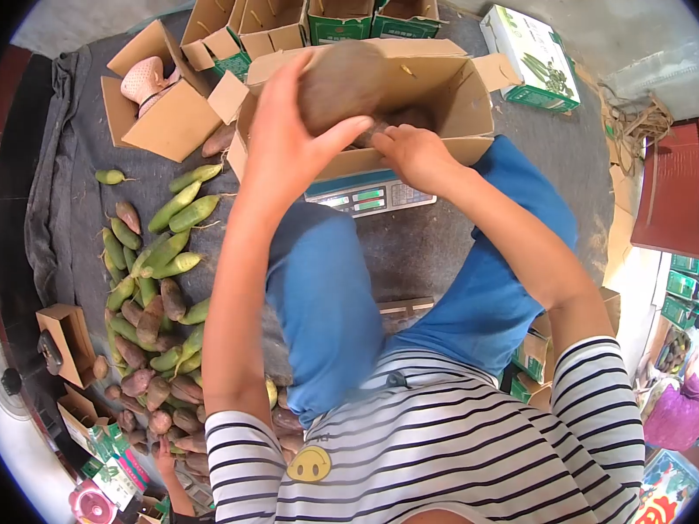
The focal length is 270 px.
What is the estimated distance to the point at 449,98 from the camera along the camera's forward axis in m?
0.44

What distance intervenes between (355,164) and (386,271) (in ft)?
1.31

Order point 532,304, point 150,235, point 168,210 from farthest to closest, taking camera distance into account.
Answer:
point 150,235 > point 168,210 > point 532,304

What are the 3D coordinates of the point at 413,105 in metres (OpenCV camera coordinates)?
(0.133, -0.331, 0.487)

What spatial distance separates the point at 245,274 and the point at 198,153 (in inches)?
27.17

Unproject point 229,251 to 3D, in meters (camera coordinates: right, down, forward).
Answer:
(-0.101, -0.008, 0.210)

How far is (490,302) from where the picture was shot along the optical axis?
1.164 feet

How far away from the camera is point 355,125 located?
20.4cm

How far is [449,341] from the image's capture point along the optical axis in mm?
409

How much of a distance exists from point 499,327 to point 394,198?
0.42 meters

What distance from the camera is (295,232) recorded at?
25.1cm

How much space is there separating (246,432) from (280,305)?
0.14 meters

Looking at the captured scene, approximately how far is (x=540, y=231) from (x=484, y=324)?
0.18 m

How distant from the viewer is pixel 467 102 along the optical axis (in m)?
0.39

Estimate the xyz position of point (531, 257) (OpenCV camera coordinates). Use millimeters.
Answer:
(204, -5, 251)

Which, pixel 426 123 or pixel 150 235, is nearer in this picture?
pixel 426 123

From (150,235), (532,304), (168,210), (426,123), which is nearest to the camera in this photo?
(532,304)

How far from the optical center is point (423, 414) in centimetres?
23.5

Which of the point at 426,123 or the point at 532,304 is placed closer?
the point at 532,304

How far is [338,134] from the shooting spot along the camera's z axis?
0.20m

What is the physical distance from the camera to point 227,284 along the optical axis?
0.21 meters

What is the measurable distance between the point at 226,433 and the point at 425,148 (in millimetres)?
383
